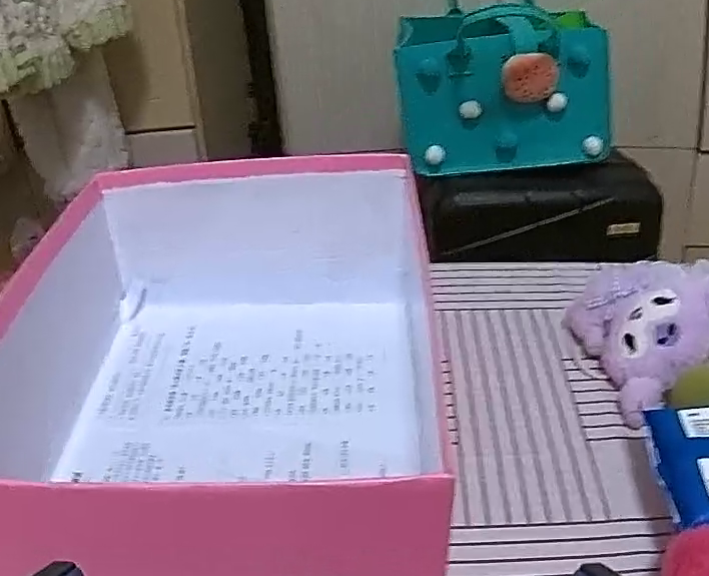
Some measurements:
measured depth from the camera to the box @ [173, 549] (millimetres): 235
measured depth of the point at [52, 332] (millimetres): 393
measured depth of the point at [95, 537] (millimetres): 233
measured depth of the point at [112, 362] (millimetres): 469
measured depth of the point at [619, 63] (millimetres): 1134
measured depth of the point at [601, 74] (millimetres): 979
